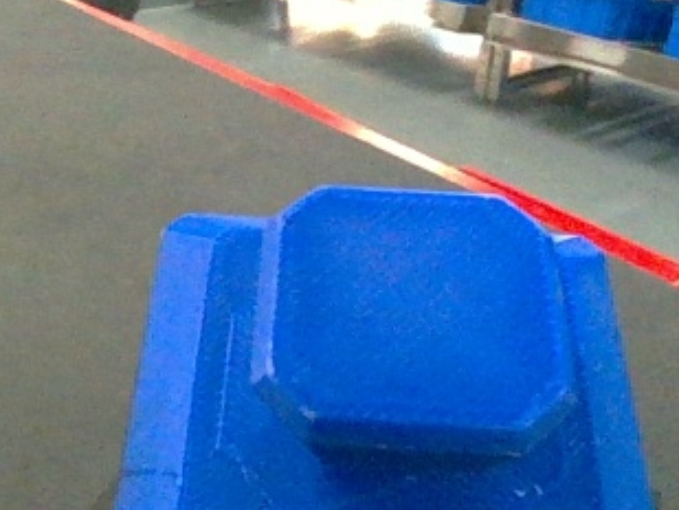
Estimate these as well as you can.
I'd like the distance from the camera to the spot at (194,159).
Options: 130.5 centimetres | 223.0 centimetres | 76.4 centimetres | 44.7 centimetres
76.4 centimetres
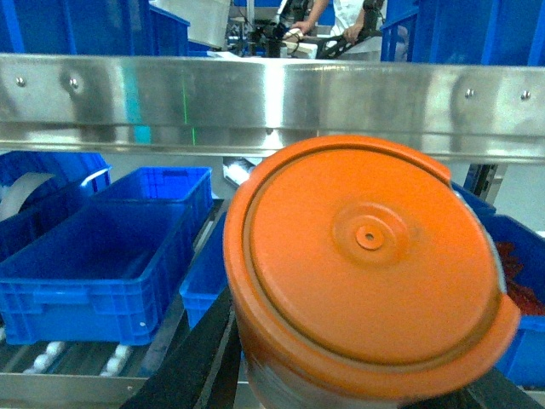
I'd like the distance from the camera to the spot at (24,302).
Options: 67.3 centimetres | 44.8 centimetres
67.3 centimetres
